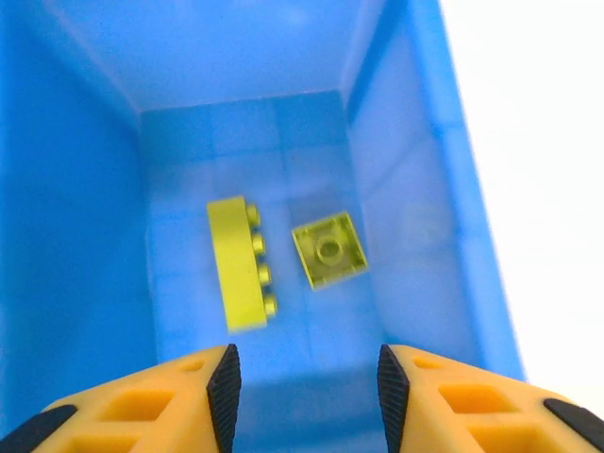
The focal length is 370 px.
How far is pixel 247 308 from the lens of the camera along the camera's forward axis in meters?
0.18

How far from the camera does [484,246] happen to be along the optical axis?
4.33 inches

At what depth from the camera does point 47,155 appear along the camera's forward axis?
131 millimetres

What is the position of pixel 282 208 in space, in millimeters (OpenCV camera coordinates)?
(-12, -10, 217)

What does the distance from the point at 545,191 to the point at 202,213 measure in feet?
0.70

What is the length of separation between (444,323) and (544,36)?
23.2cm

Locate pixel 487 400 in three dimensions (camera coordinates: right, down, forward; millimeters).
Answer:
(35, 33, 69)

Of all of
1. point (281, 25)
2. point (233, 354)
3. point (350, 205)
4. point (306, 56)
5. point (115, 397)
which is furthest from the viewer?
point (350, 205)

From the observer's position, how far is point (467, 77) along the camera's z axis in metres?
0.24

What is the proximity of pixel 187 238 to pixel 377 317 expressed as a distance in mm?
117

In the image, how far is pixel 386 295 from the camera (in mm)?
194

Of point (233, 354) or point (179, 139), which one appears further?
point (179, 139)

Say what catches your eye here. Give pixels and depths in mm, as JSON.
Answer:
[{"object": "long brick", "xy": [236, 264], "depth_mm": 181}]

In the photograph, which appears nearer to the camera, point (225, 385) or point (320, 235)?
point (225, 385)

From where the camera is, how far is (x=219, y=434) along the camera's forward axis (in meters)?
0.08

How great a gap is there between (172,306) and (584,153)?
272 mm

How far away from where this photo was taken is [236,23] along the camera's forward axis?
0.16 m

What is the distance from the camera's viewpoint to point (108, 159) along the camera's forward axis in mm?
175
